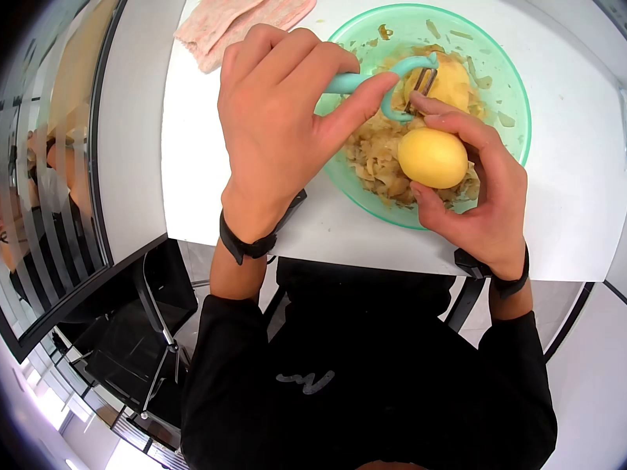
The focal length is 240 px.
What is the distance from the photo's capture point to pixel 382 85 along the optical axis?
0.13 metres

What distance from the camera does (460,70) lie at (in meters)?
0.17

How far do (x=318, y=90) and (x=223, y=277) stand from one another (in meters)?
0.26

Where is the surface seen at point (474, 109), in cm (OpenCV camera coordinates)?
(19.1, -15.3, 21.2)

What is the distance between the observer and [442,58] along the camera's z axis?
0.17 meters

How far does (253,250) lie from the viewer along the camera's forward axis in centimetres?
22.8

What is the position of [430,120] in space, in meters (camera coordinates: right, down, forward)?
(0.078, -0.079, 0.136)

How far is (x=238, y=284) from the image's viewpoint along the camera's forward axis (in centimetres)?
29.7

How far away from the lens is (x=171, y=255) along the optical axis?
763 millimetres

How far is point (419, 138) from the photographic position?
0.14m

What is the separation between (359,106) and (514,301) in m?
0.32

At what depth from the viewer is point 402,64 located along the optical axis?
125mm

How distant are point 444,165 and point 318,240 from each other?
0.670 feet

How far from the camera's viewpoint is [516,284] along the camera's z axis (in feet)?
0.62

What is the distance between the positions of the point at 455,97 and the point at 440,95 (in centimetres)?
1.6

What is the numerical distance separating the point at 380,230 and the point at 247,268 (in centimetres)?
17.4

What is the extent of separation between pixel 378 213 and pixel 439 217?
65 millimetres

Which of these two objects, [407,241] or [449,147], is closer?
[449,147]

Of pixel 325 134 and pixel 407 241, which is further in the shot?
pixel 407 241

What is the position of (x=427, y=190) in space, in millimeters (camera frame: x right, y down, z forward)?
(81, -32, 157)
